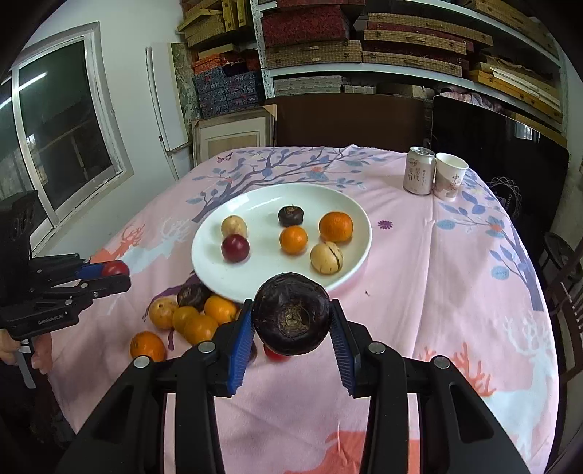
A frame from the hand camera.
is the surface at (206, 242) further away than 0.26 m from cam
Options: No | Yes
Yes
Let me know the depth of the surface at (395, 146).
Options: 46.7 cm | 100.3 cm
100.3 cm
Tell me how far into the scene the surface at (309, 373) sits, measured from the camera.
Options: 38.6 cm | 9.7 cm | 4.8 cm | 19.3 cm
19.3 cm
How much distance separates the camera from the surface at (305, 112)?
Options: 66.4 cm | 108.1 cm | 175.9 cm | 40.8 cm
108.1 cm
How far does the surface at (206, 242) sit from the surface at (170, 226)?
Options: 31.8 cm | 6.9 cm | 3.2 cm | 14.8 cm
14.8 cm
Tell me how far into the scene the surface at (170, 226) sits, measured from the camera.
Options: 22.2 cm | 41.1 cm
41.1 cm
